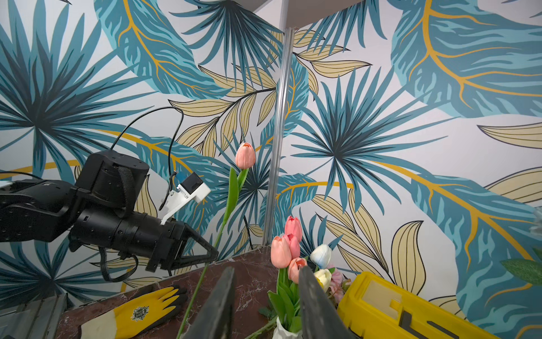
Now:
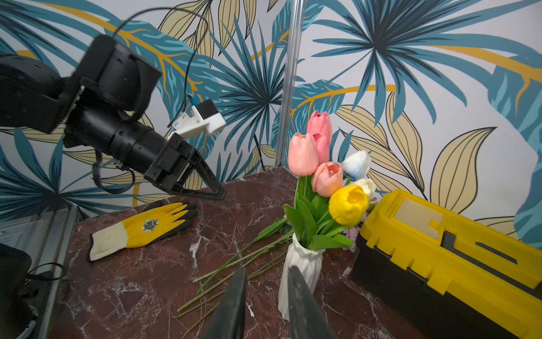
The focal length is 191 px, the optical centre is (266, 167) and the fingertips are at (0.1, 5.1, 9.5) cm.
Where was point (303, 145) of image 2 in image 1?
[280, 246]
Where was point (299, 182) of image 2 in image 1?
[279, 271]
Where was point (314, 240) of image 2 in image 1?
[293, 322]
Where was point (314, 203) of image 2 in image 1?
[291, 288]
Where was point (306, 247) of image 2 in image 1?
[288, 329]
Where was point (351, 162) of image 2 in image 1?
[317, 254]
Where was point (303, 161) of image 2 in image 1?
[280, 257]
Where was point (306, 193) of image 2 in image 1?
[285, 280]
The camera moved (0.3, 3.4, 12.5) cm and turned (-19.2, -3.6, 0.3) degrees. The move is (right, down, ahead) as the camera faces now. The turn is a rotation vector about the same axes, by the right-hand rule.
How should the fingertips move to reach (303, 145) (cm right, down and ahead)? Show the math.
Match in image 1: (280, 246)
Lens distortion: small, but non-square pixels can throw off triangulation
Depth by eye ~ 20.3 cm
Right of the camera ~ 4.0 cm
Down from the camera ~ -2.2 cm
Offset = (right, down, depth) - fingertips = (4.0, -2.2, 20.3) - (0.1, 5.1, 9.5) = (3.9, -7.3, 10.8) cm
Would the fingertips close on that exact spot? no
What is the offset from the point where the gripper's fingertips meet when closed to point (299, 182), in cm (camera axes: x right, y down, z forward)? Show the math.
Match in image 1: (279, 271)
Lens distortion: small, but non-square pixels can throw off triangulation
Depth by eye ~ 24.4 cm
Right of the camera = (x - centre x) * depth / focal length = (299 - 266) * 24.4 / 191 = 4.2 cm
Down from the camera = (y - centre y) * depth / focal length = (182 - 167) * 24.4 / 191 = 1.9 cm
Offset = (right, down, depth) - fingertips = (4.2, 1.9, 24.4) - (0.1, 5.1, 9.5) = (4.1, -3.2, 14.9) cm
Would the fingertips close on that exact spot? no
